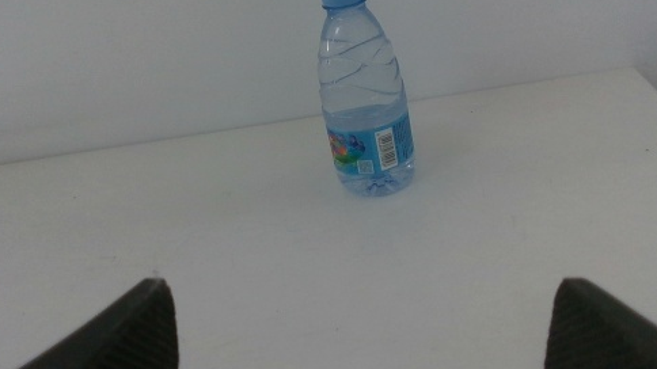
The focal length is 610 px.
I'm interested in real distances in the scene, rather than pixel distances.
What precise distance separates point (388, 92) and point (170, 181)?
0.796 feet

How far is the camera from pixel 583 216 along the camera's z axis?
0.419 meters

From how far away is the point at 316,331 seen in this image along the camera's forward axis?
36.9 cm

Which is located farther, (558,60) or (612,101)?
(558,60)

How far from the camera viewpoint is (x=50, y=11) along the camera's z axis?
1.976ft

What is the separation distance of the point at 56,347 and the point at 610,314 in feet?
0.279

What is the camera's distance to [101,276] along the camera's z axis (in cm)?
46.4

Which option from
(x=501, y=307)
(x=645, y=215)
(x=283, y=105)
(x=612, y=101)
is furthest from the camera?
(x=283, y=105)

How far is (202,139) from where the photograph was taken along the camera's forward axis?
0.660 meters

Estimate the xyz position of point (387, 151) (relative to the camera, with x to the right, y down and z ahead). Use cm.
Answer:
(4.5, -2.5, 46.9)

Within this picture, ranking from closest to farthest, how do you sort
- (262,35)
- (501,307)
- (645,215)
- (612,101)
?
(501,307) < (645,215) < (612,101) < (262,35)

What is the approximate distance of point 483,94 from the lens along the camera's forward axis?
62.3cm

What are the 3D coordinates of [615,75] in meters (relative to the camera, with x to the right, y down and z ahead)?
(0.281, -0.107, 0.605)

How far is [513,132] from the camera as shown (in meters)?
0.541

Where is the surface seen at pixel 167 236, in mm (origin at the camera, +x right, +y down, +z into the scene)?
(-130, 42, 496)

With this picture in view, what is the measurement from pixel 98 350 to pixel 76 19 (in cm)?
59.2

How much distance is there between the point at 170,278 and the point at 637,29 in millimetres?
485

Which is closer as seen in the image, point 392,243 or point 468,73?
point 392,243

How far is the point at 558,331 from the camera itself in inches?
4.51

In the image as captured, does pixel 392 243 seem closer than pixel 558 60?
Yes

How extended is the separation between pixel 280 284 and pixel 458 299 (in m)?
0.119

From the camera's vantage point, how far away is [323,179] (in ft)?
1.742

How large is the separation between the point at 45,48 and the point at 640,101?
575 millimetres
